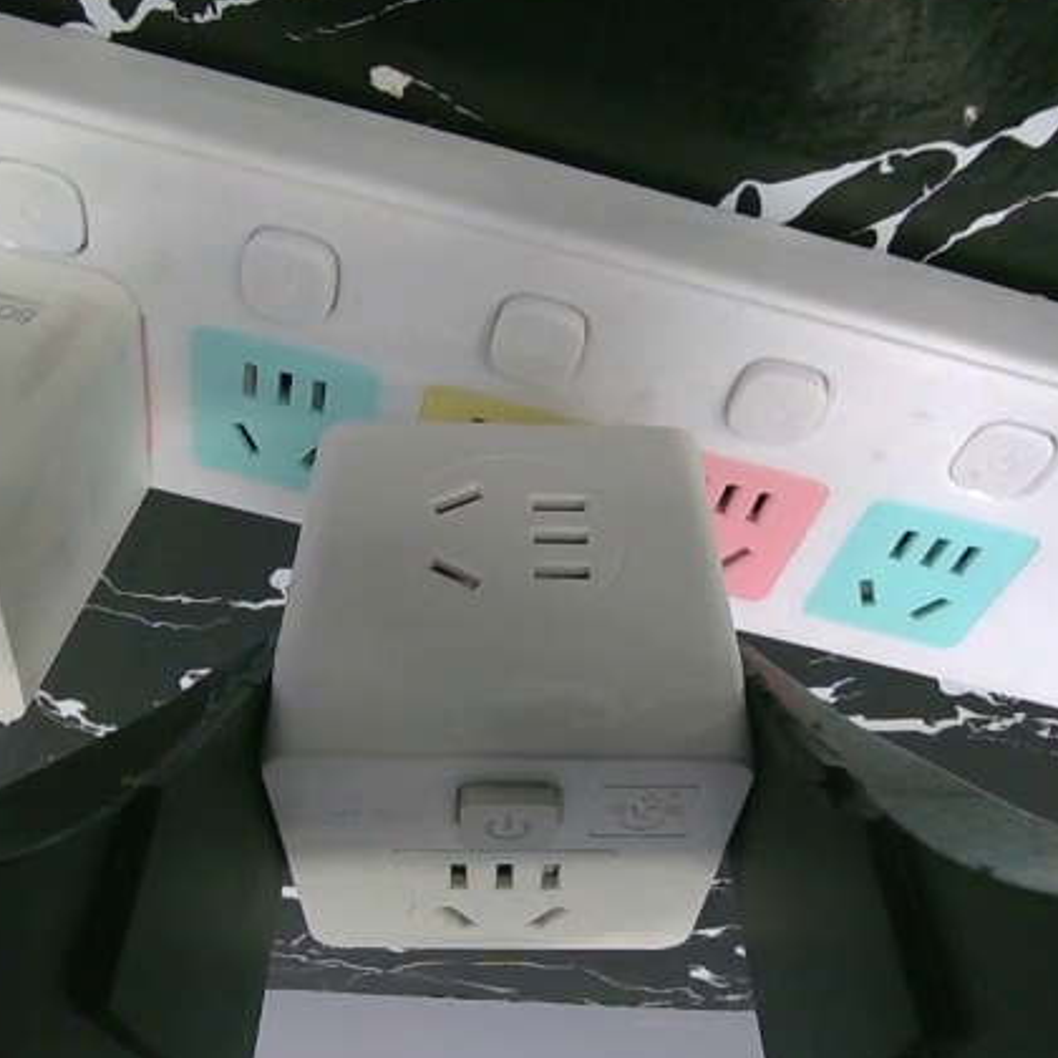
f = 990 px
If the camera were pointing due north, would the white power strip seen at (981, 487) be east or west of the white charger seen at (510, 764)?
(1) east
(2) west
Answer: 1
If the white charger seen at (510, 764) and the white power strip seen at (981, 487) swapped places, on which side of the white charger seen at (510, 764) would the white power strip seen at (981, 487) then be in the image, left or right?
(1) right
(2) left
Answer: 2
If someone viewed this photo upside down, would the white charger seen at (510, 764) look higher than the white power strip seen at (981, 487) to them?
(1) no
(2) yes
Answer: 2
